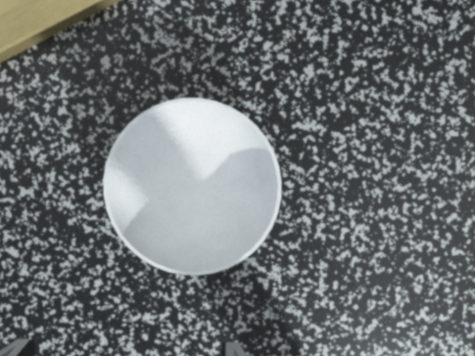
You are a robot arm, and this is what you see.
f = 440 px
How far must the jaws travel forward to reach the level of the bowl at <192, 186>? About 0.307 m along the axis.
The surface at <26, 208> sideways from the fingers: how far? Around 0.183 m left.
